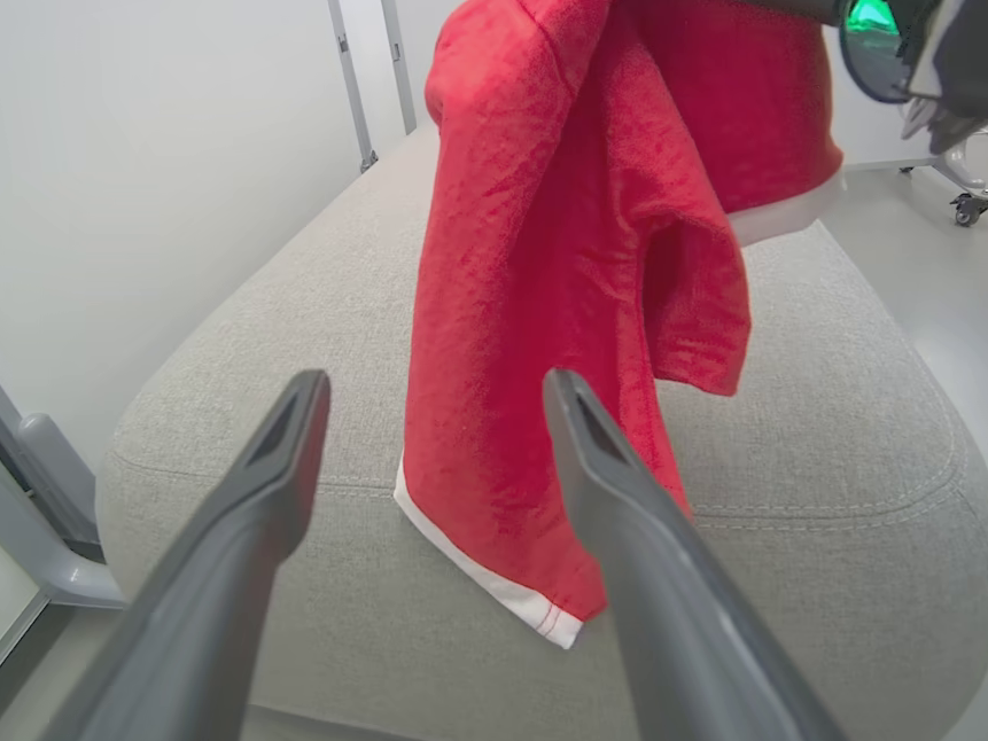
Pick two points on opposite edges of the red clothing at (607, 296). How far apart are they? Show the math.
True size ~ 12.0 cm
Opposite edges: (430, 214), (742, 358)
Apparent size = sqrt((742 - 430)**2 + (358 - 214)**2) = 344 px
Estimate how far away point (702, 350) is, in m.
0.200
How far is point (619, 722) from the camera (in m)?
0.307
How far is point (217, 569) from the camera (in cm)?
6.8
